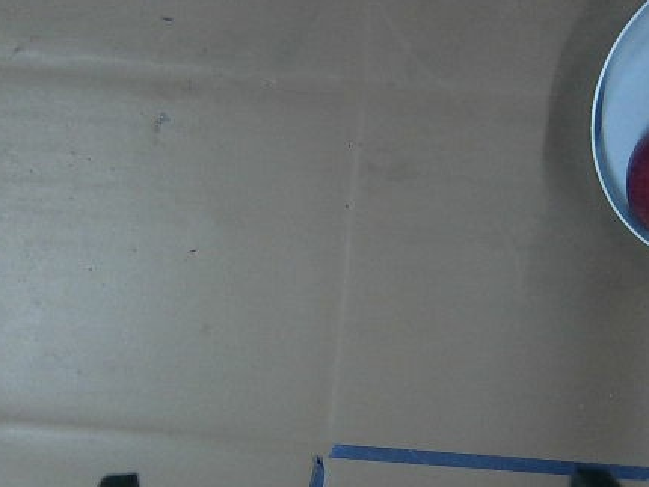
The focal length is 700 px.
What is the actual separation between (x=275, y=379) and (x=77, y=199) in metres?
0.170

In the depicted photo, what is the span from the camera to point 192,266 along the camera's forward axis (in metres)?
0.440

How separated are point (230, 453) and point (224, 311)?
0.098m

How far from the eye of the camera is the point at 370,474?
47.1 cm

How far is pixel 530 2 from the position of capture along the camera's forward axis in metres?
0.417

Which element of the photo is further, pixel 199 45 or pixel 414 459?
pixel 414 459

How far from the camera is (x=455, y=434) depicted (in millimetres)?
468

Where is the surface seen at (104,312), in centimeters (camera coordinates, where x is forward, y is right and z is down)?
(44.4, -14.0, 4.4)

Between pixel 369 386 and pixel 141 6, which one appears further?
pixel 369 386

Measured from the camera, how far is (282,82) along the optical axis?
0.421 metres

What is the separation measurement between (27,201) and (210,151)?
0.118 metres

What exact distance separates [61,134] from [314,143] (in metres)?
0.155

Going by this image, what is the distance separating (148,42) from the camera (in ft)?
1.357

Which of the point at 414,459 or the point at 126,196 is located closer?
the point at 126,196

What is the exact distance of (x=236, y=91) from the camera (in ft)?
1.380

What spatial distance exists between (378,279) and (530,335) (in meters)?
0.105

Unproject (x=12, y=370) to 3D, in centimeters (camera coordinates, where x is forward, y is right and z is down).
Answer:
(44.9, -20.3, 8.3)

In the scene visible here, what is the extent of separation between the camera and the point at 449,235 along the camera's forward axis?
1.450ft

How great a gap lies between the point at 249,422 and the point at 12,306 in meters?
0.170

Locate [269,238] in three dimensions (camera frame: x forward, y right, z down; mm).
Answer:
(438, -35, -3)

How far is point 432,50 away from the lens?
420 millimetres
